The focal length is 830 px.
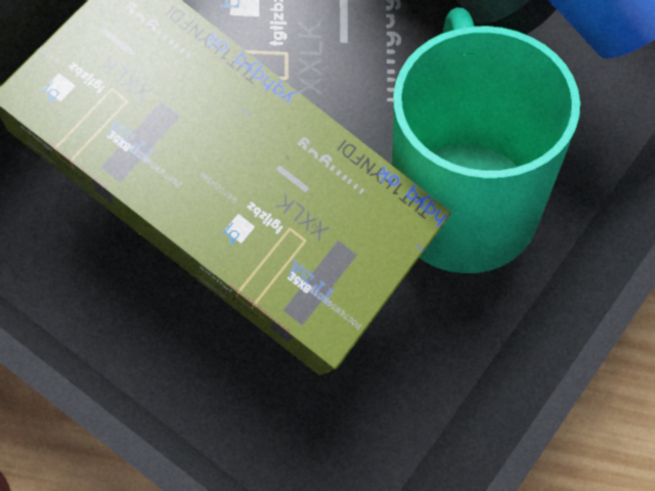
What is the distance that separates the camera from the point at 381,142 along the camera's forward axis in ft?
1.463

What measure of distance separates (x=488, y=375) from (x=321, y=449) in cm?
9.7

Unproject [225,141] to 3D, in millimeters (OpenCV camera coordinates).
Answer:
(-43, -43, 346)

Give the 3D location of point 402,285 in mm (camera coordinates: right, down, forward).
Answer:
(42, 22, 458)

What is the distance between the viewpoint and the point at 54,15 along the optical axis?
0.393 meters

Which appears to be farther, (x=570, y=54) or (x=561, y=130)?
(x=570, y=54)

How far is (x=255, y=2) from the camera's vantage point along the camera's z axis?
0.451m

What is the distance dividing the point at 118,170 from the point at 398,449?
215 mm

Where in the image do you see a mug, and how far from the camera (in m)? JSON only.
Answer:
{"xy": [483, 126], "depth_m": 0.427}

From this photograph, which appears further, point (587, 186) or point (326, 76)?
point (587, 186)

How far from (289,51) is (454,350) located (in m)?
0.187

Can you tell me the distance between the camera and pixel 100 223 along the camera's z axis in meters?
0.444

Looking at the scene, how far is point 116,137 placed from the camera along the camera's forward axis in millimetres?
338

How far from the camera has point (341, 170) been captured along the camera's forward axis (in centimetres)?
35.2

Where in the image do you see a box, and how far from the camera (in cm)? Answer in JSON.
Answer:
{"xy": [223, 170], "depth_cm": 34.3}

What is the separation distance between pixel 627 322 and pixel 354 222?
0.122 meters

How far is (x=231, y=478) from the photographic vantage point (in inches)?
16.66

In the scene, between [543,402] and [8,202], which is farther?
[8,202]

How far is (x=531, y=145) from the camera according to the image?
41.1 cm
